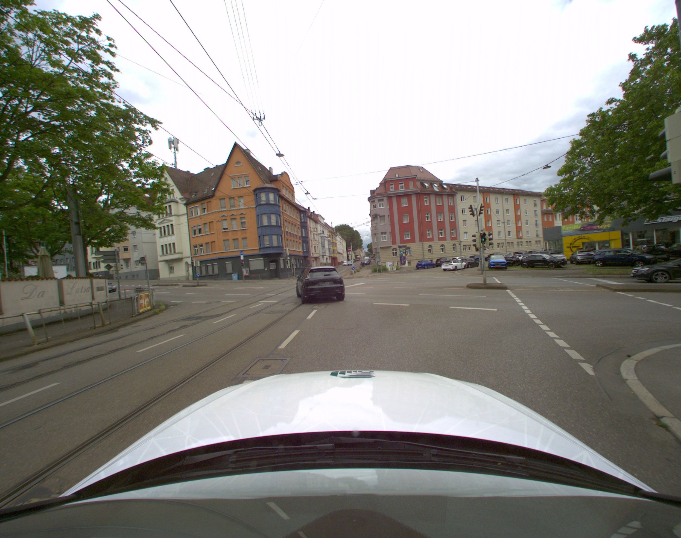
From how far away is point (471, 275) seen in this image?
84.4 feet

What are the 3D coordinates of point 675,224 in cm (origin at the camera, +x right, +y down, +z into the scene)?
(3536, -460, 2690)

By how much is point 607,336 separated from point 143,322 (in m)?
14.5

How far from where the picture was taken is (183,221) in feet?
157

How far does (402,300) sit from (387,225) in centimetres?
4323

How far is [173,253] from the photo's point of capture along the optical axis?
4834 cm

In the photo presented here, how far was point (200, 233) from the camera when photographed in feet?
150

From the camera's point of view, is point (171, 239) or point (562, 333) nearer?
point (562, 333)

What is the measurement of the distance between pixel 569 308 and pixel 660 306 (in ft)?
9.77

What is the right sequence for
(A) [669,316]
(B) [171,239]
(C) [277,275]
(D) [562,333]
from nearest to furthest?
(D) [562,333] < (A) [669,316] < (C) [277,275] < (B) [171,239]

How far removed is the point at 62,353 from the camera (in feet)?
21.4

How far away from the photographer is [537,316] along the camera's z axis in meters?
7.50

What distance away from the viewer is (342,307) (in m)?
10.1

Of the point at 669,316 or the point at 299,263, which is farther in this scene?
the point at 299,263

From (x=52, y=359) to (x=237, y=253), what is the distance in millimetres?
39028

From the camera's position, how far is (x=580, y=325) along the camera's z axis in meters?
6.50

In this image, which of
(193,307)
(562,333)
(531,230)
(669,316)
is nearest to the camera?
(562,333)

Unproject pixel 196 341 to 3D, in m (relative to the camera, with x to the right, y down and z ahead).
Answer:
(-3.46, 1.72, 6.49)

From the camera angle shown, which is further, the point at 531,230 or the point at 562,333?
the point at 531,230

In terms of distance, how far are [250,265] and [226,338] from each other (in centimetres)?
3890

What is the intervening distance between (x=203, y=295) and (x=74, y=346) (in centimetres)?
1437

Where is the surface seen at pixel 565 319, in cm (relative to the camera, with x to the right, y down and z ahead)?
(618, 137, 709)

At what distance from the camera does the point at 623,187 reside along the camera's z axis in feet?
62.5
